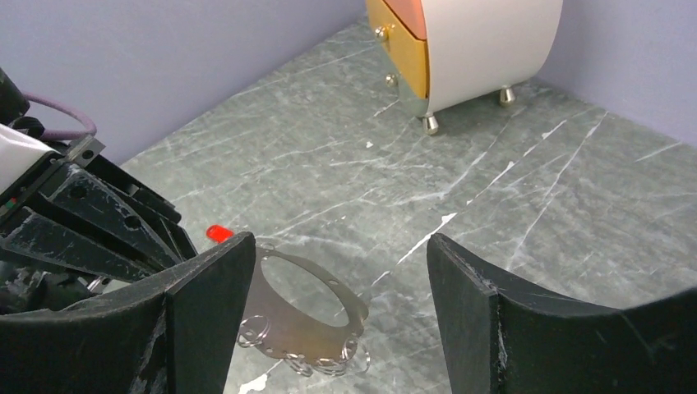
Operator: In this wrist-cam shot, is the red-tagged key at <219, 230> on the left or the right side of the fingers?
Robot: left
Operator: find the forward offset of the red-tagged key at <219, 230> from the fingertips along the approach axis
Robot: 21.0 cm
